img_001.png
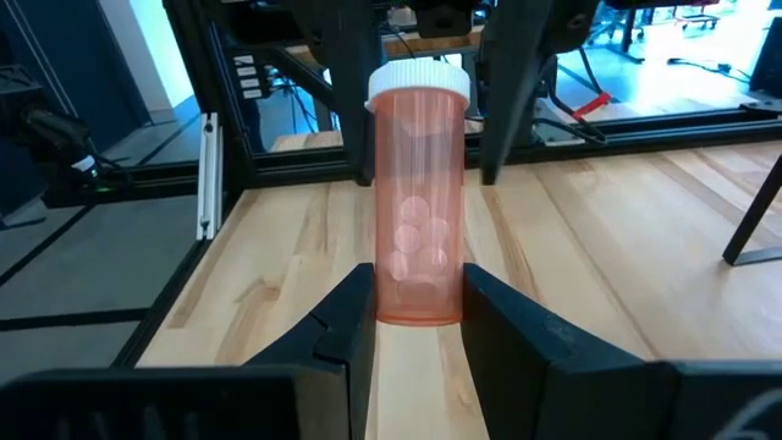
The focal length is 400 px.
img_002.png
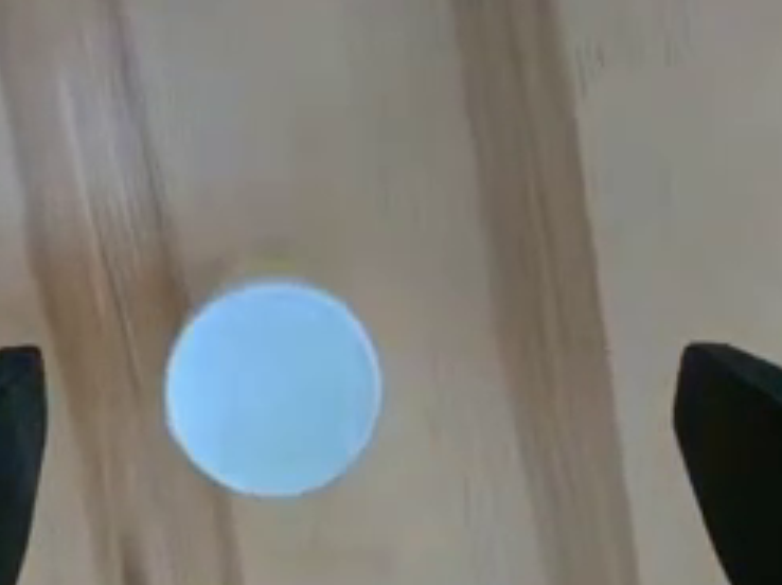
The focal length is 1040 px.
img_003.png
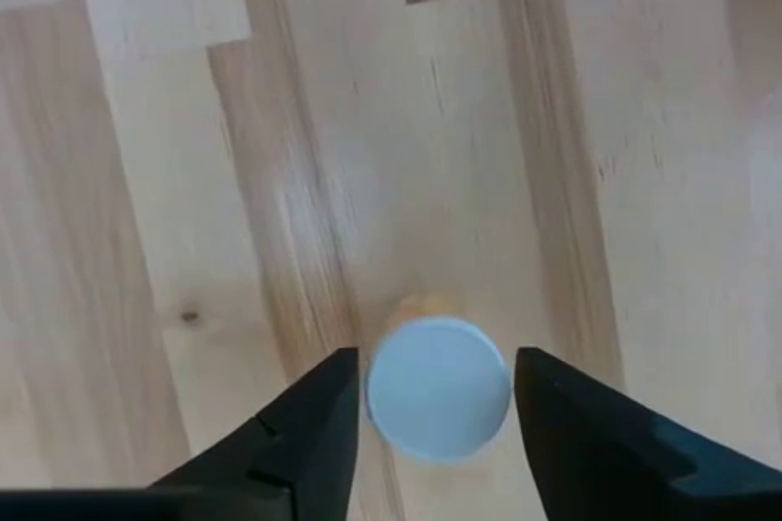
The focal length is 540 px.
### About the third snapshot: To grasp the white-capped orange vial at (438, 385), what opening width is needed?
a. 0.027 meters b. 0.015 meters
a

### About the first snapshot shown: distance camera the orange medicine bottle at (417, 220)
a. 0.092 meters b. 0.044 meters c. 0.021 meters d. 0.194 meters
a

